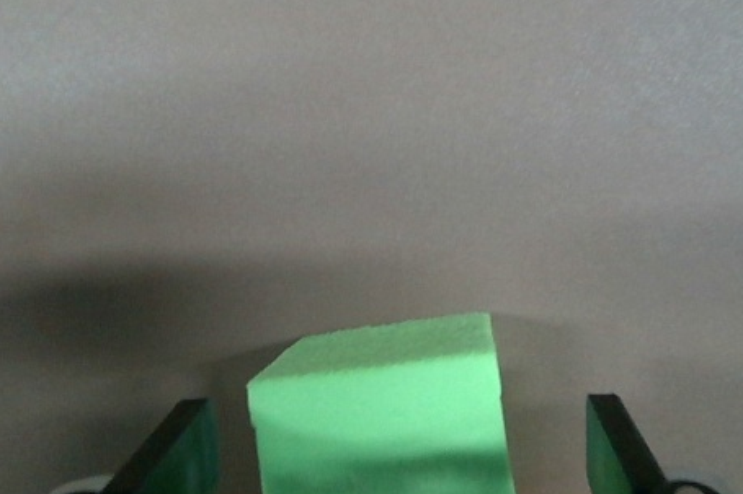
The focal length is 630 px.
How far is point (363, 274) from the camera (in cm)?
20.2
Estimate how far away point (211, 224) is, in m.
0.203
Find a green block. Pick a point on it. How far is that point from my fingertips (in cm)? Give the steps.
Where the fingertips would meet: at (403, 405), depth ≈ 16.4 cm
Green block: at (381, 434), depth ≈ 13.8 cm
Forward = object depth - fingertip depth = 13.8 - 16.4 = -2.6 cm
Right of the fingertips ≈ -0.3 cm
Down from the fingertips ≈ -0.3 cm
Straight-line distance = √(forward² + right² + down²) = √((-2.6)² + (-0.3)² + (-0.3)²) = 2.6 cm
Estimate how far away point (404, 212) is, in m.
0.203
